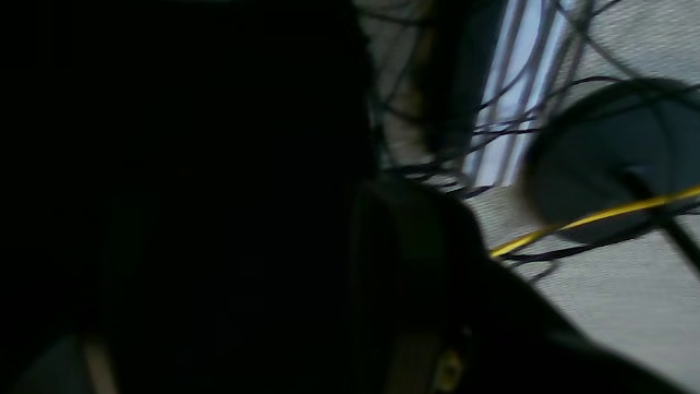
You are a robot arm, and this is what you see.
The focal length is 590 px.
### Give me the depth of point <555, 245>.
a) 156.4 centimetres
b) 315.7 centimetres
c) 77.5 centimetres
c) 77.5 centimetres

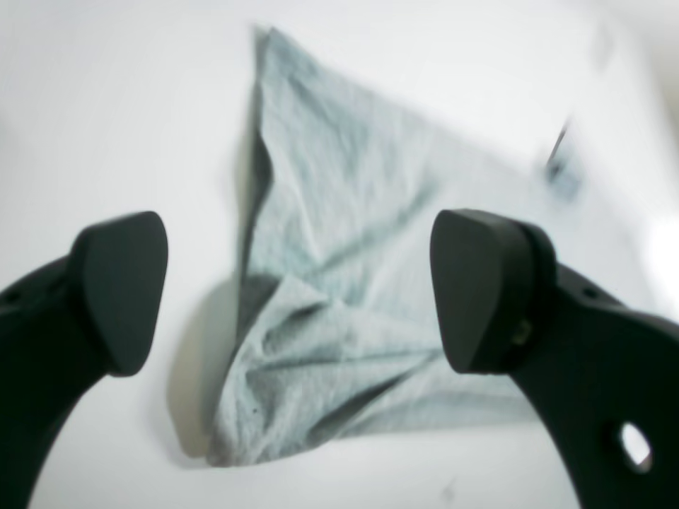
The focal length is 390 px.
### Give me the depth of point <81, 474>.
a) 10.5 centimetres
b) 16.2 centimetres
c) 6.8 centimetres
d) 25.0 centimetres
b) 16.2 centimetres

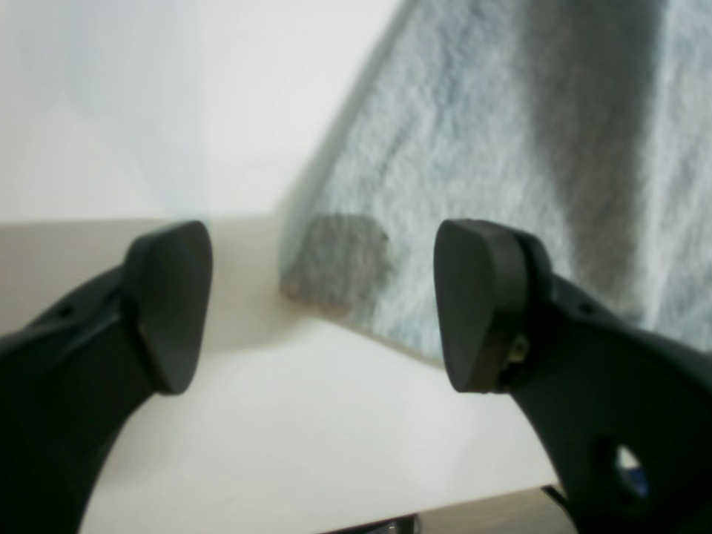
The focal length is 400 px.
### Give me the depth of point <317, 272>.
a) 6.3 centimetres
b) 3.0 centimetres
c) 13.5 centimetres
c) 13.5 centimetres

